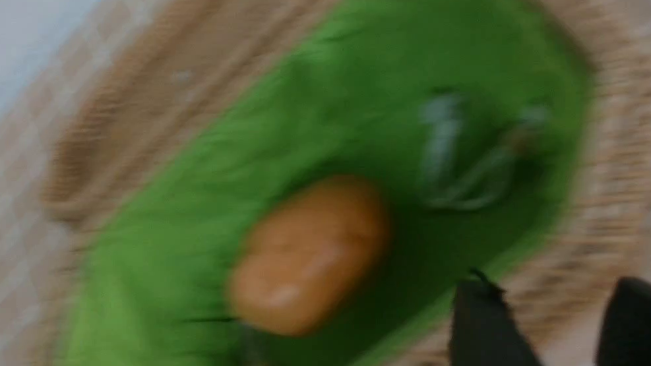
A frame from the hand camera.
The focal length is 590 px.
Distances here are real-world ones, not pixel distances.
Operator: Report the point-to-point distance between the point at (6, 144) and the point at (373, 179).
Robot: 0.329 meters.
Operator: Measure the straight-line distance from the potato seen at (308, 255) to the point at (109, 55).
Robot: 0.274 meters.
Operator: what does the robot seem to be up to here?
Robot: reaching into or over a basket
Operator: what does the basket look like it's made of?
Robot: it looks like woven wicker or a similar tan fiber.
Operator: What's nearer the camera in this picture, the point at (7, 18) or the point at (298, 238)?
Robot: The point at (298, 238).
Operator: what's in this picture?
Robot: a blurry view of a woven basket with green cloth in it, holding a rounded orange-brown object and a pale looped thing, with dark gripper tips at the bottom right.
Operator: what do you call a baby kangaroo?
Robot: a joey
